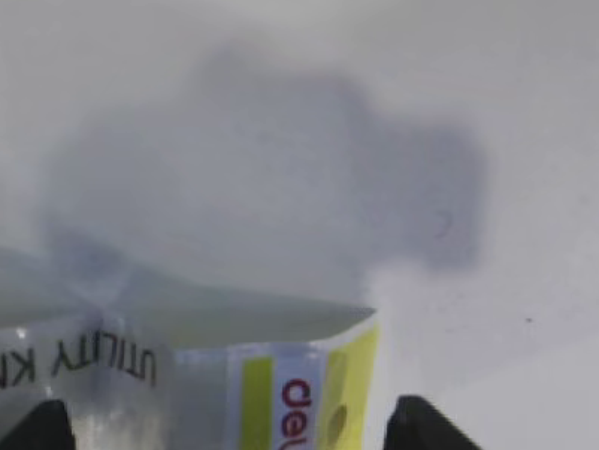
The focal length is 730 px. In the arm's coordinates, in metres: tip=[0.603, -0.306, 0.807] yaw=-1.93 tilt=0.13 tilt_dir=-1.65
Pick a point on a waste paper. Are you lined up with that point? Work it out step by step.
Waste paper: pixel (200, 384)
Where the gripper would land: (225, 420)
Gap right in the image ≈ -0.005 m
Gap up in the image ≈ 0.010 m
Image right, in the arm's axes = (cos(yaw), sin(yaw)) = (cos(-1.93), sin(-1.93)) = (-0.352, -0.936)
Image up, in the arm's axes = (-sin(yaw), cos(yaw)) = (0.936, -0.352)
Move = gap right · image right + gap up · image up = -0.005 · (-0.352, -0.936) + 0.010 · (0.936, -0.352) = (0.011, 0.001) m
New position = tip + move = (0.603, -0.306) + (0.011, 0.001) = (0.614, -0.305) m
Distance to move = √(0.011² + 0.001²) = 0.011 m
Lined up (within 0.02 m)? 0.011 < 0.02, so yes
